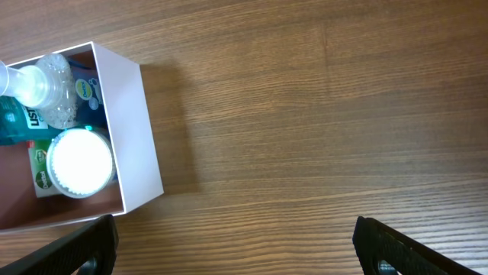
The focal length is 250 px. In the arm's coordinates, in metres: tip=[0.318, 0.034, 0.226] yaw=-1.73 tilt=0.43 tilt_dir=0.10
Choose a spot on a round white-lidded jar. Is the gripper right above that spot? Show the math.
Round white-lidded jar: at (80, 163)
Spot straight below the gripper: (262, 160)
Error right in the image: about -0.209 m
Error up in the image: about 0.000 m
Image right, in the arm's axes = (cos(yaw), sin(yaw)) = (cos(-1.73), sin(-1.73)) = (-0.159, -0.987)
Image up, in the arm's axes = (-sin(yaw), cos(yaw)) = (0.987, -0.159)
Move = error right * image right + error up * image up = -0.209 * (-0.159, -0.987) + 0.000 * (0.987, -0.159) = (0.033, 0.206) m
Goal = tip + move = (0.318, 0.034) + (0.033, 0.206) = (0.351, 0.240) m
Distance to move = sqrt(0.033^2 + 0.206^2) = 0.209 m
Lined up (within 0.02 m)? 0.209 >= 0.02, so no
